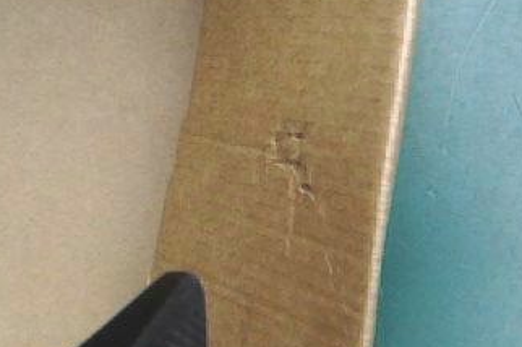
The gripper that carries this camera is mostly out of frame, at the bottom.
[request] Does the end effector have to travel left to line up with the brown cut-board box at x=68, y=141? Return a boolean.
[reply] true
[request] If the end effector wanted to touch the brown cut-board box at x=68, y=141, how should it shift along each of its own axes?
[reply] left 0.117 m; down 0.042 m; forward 0.180 m
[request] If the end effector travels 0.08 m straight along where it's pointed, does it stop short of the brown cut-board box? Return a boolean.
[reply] true
